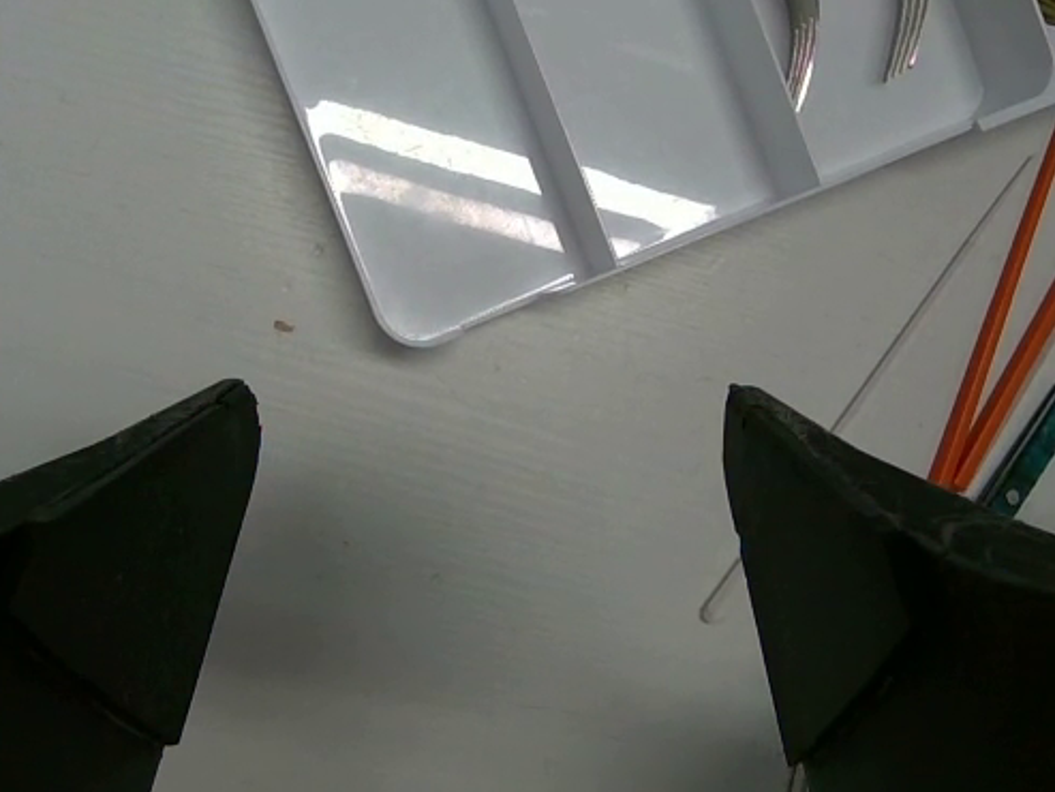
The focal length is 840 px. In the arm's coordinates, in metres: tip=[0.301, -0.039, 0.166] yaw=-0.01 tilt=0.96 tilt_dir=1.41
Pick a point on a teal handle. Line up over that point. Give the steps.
Teal handle: at (1038, 435)
Spot straight below the gripper: (413, 380)
Offset right in the picture ≈ 0.254 m
Offset up in the picture ≈ -0.023 m
Picture right, in the arm's axes = (cos(yaw), sin(yaw)) = (cos(-0.01), sin(-0.01)) = (1.000, -0.010)
Picture up, in the arm's axes = (-sin(yaw), cos(yaw)) = (0.010, 1.000)
Move = offset right × picture right + offset up × picture up = 0.254 × (1.000, -0.010) + (-0.023) × (0.010, 1.000) = (0.254, -0.026) m
Target = tip + move = (0.301, -0.039) + (0.254, -0.026) = (0.555, -0.065) m
Distance to move = √(0.254² + (-0.026)²) = 0.255 m
Lined up before the move (within 0.02 m)? 0.255 ≥ 0.02, so no
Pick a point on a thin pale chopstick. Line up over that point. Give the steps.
Thin pale chopstick: at (876, 364)
Spot straight below the gripper: (413, 380)
Offset right in the picture ≈ 0.183 m
Offset up in the picture ≈ 0.005 m
Picture right, in the arm's axes = (cos(yaw), sin(yaw)) = (cos(-0.01), sin(-0.01)) = (1.000, -0.010)
Picture up, in the arm's axes = (-sin(yaw), cos(yaw)) = (0.010, 1.000)
Move = offset right × picture right + offset up × picture up = 0.183 × (1.000, -0.010) + 0.005 × (0.010, 1.000) = (0.183, 0.003) m
Target = tip + move = (0.301, -0.039) + (0.183, 0.003) = (0.484, -0.036) m
Distance to move = √(0.183² + 0.003²) = 0.183 m
Lined up before the move (within 0.02 m)? 0.183 ≥ 0.02, so no
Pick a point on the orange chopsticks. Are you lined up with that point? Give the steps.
Orange chopsticks: at (1004, 298)
Spot straight below the gripper: (413, 380)
Offset right in the picture ≈ 0.240 m
Offset up in the picture ≈ 0.032 m
Picture right, in the arm's axes = (cos(yaw), sin(yaw)) = (cos(-0.01), sin(-0.01)) = (1.000, -0.010)
Picture up, in the arm's axes = (-sin(yaw), cos(yaw)) = (0.010, 1.000)
Move = offset right × picture right + offset up × picture up = 0.240 × (1.000, -0.010) + 0.032 × (0.010, 1.000) = (0.240, 0.030) m
Target = tip + move = (0.301, -0.039) + (0.240, 0.030) = (0.541, -0.009) m
Distance to move = √(0.240² + 0.030²) = 0.242 m
Lined up (within 0.02 m)? 0.242 ≥ 0.02, so no
